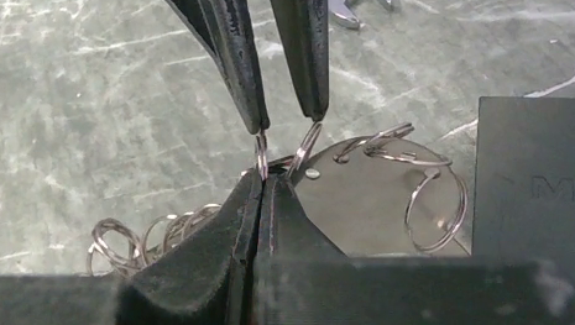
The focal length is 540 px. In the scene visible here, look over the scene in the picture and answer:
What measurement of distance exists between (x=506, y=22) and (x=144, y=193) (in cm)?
24.1

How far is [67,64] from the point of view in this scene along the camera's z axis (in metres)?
0.411

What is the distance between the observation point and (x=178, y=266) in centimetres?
8.4

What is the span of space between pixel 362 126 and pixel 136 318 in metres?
0.275

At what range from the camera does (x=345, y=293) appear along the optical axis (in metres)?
0.034

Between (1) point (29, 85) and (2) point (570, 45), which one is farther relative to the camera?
(1) point (29, 85)

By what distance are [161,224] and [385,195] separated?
0.129 meters

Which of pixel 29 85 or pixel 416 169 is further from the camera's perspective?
pixel 29 85

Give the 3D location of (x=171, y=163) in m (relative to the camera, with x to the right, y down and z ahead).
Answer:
(-0.072, 0.000, 0.334)

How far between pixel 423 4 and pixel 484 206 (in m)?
0.159

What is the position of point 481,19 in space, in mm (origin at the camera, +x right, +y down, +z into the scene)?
(119, -88, 322)

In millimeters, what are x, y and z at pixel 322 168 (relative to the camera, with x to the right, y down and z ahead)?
(19, 3, 298)

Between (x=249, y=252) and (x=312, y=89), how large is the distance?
0.232ft

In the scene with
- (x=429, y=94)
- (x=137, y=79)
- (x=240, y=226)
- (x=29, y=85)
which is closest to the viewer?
(x=240, y=226)

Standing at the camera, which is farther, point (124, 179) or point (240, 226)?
point (124, 179)

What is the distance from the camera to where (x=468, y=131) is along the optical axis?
0.287m

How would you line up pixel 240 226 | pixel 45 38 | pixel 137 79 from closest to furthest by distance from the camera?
pixel 240 226 < pixel 137 79 < pixel 45 38

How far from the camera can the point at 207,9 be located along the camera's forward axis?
0.501ft

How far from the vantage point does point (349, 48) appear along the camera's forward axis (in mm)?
339

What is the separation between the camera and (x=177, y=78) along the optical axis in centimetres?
36.9

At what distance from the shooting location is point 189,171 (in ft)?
1.071

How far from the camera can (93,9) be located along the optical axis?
17.27 inches

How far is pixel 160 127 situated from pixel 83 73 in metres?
0.098
